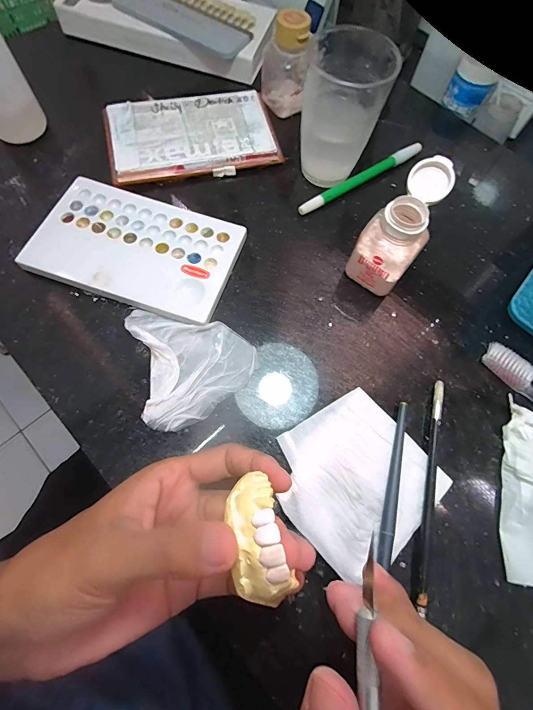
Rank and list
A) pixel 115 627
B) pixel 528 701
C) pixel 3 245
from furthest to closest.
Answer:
pixel 3 245, pixel 528 701, pixel 115 627

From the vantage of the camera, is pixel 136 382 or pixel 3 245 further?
pixel 3 245

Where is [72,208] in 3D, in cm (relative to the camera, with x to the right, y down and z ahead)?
(-15.9, -12.0, 28.2)

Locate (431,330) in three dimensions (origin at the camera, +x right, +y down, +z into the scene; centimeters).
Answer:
(13.0, -2.0, 27.1)

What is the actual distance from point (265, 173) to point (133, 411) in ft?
0.79

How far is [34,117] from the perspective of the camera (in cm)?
30.6

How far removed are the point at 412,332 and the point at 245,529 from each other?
7.88 inches

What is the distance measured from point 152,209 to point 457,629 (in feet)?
1.18

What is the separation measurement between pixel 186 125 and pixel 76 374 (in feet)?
0.81

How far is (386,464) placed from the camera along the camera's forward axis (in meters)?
0.23

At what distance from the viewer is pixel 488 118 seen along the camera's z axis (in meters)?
0.36

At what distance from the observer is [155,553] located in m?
0.14

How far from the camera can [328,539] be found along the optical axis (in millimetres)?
207

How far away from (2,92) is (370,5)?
1.278 feet

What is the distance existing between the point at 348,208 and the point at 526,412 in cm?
21.1

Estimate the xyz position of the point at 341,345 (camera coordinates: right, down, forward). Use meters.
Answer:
(0.057, -0.007, 0.263)

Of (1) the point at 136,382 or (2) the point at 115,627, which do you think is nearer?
(2) the point at 115,627

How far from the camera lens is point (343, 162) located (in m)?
0.29

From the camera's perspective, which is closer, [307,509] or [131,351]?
[307,509]

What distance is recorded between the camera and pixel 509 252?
0.990ft

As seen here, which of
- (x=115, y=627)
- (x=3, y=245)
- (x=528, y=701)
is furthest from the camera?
(x=3, y=245)

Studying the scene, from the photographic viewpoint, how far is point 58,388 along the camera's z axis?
23.9 cm

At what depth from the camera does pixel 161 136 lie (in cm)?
30.9
